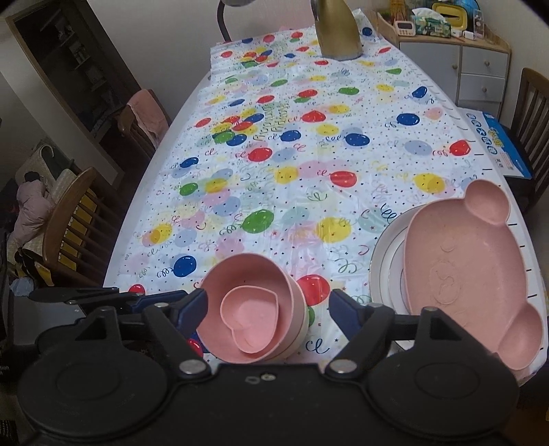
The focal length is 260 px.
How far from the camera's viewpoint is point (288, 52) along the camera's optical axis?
2.446ft

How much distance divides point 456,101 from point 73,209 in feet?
5.28

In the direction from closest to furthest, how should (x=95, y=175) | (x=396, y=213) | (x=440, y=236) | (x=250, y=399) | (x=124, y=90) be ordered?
(x=250, y=399), (x=440, y=236), (x=396, y=213), (x=95, y=175), (x=124, y=90)

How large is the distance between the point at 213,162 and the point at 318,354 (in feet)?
1.39

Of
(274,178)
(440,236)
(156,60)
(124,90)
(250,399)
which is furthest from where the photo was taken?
(124,90)

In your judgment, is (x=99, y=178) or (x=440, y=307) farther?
(x=99, y=178)

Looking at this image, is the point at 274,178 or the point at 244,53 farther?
the point at 244,53

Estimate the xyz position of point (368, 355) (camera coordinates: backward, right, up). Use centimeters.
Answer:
(-6.0, 2.7, -3.3)

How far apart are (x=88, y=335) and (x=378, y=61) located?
838 mm

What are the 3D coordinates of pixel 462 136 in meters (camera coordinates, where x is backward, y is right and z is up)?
(-0.345, 0.355, 0.179)

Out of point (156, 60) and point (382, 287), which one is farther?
point (156, 60)

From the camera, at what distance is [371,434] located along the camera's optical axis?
0.114 ft

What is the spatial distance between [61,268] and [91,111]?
299.6 centimetres

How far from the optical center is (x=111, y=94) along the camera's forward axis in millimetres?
2361

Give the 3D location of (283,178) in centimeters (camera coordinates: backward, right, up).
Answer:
(-42.4, 2.4, 9.3)

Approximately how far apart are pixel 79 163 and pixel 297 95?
197.4cm

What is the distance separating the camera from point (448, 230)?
0.26m

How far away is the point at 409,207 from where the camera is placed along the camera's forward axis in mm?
326

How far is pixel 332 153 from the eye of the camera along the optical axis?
0.42m

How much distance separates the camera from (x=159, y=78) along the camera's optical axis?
108.9 cm

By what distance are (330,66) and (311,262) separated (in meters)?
0.61

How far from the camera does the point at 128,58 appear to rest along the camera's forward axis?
3.171ft

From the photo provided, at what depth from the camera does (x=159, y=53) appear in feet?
3.17
